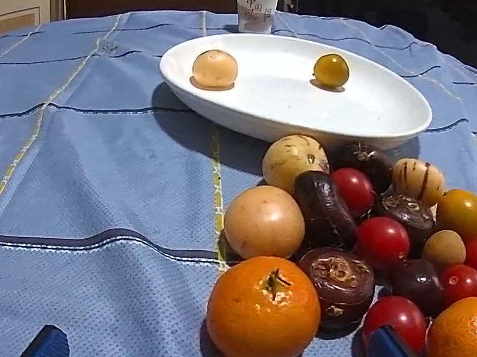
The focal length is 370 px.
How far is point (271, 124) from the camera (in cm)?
22.7
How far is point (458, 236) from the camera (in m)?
0.175
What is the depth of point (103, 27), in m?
0.549
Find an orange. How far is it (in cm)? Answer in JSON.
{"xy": [263, 310], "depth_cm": 12.9}
